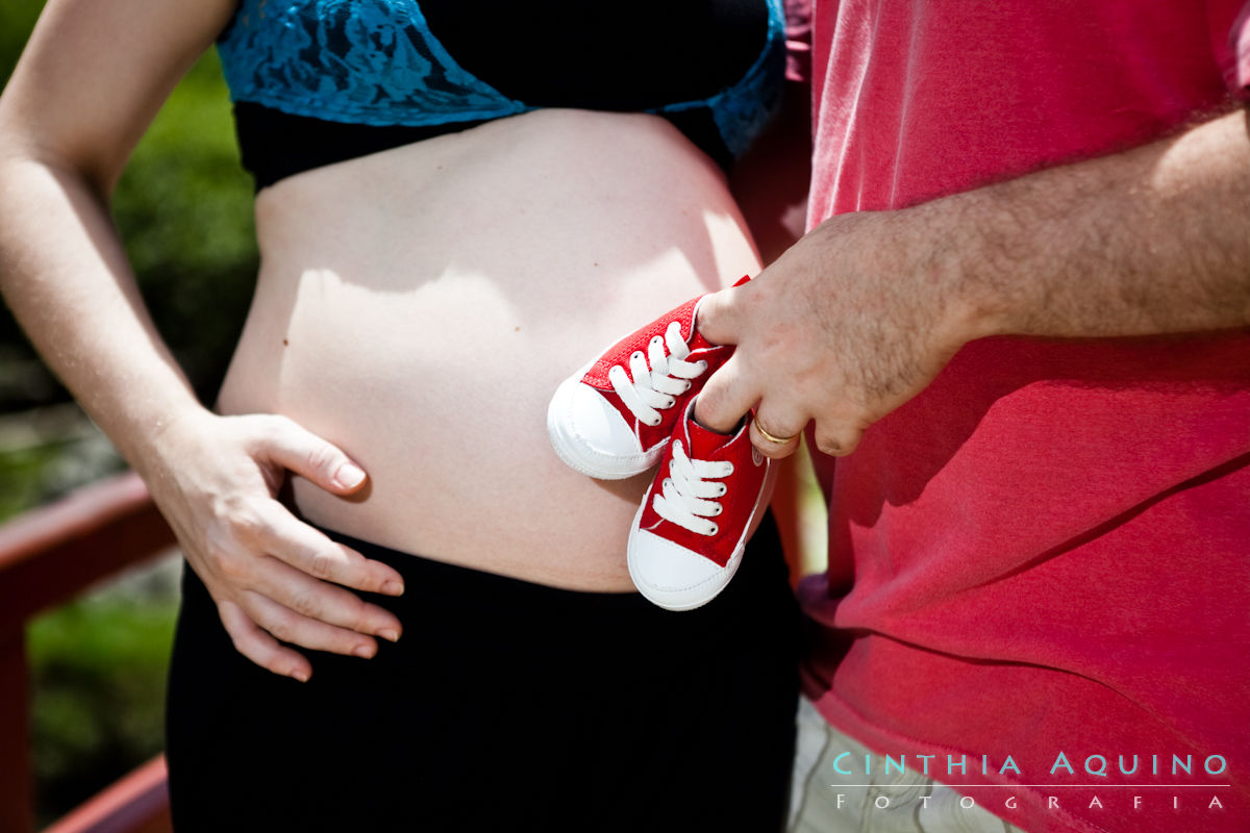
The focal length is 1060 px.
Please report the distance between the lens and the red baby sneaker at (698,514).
42.3 centimetres
